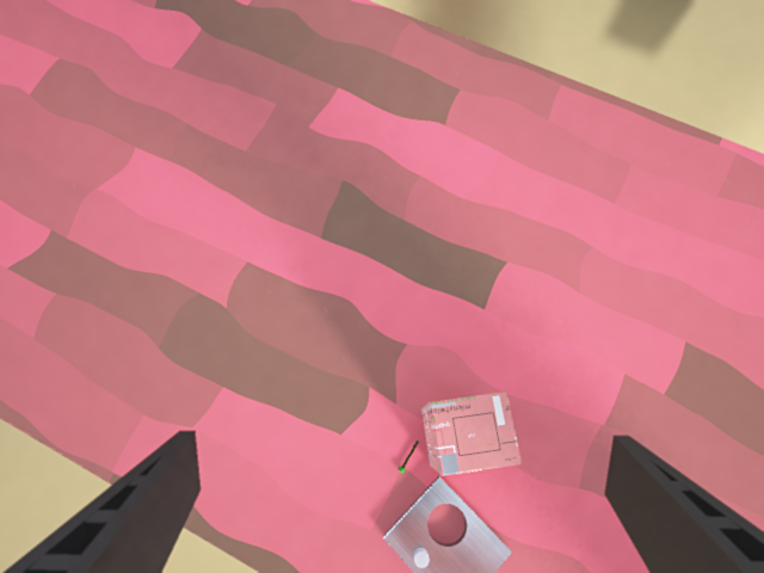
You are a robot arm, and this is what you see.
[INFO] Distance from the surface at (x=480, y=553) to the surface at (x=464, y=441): 4.6 inches
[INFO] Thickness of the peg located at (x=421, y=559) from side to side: 0.4 inches
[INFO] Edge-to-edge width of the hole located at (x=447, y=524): 1.1 inches
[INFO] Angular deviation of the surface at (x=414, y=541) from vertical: 89 deg
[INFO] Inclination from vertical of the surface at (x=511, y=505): 90 deg
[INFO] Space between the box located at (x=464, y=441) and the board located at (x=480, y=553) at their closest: 0.3 inches
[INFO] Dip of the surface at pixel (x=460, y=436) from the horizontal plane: 0 deg
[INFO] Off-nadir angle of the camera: 16 deg
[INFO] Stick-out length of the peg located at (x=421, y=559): 0.4 inches
